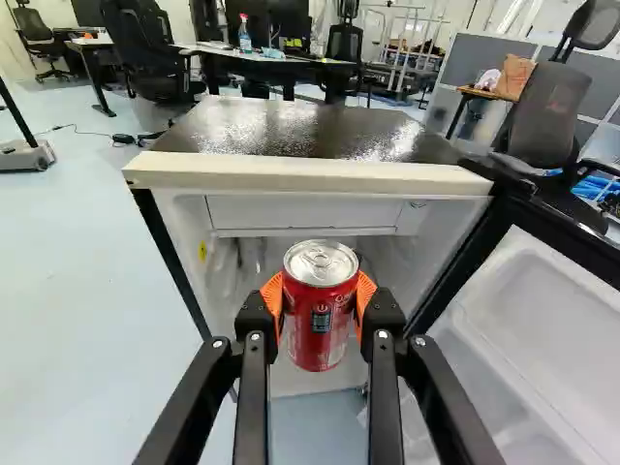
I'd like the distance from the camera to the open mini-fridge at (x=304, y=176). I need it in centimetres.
25.5 centimeters
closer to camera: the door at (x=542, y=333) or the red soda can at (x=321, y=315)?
the red soda can
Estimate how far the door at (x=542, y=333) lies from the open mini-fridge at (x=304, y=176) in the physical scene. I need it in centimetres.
32.9 centimeters
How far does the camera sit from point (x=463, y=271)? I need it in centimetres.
36.2 centimeters
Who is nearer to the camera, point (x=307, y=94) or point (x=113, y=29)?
point (x=113, y=29)
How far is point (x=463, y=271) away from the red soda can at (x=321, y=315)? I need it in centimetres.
30.4 centimeters
